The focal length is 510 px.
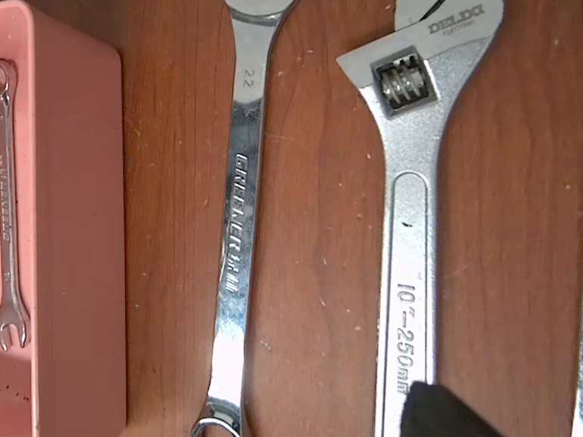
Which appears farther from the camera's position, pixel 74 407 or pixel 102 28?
pixel 102 28

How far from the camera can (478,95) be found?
0.750ft

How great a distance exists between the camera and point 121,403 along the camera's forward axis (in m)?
0.29

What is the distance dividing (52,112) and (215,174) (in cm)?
9.0

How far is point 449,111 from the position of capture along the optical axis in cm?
22.3

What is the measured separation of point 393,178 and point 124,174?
145 millimetres

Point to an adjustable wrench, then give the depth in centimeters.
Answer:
(411, 170), 23.1 centimeters

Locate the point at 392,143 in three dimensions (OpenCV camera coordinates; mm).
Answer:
(40, -31, 231)

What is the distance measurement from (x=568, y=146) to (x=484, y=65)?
41 millimetres

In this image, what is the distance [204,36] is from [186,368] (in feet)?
0.55

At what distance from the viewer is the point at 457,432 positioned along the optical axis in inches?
3.73

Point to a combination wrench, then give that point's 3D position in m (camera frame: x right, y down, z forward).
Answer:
(243, 194), at (-0.025, -0.012, 0.257)

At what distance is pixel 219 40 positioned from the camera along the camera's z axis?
0.26 meters

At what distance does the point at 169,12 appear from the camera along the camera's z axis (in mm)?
261

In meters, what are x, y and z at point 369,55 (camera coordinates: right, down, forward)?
(0.032, -0.066, 0.226)

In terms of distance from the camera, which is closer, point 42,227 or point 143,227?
point 42,227

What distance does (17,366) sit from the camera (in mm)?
321

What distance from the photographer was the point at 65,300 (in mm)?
230

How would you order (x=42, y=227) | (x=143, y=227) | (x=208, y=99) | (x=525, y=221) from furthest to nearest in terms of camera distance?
(x=143, y=227), (x=208, y=99), (x=525, y=221), (x=42, y=227)
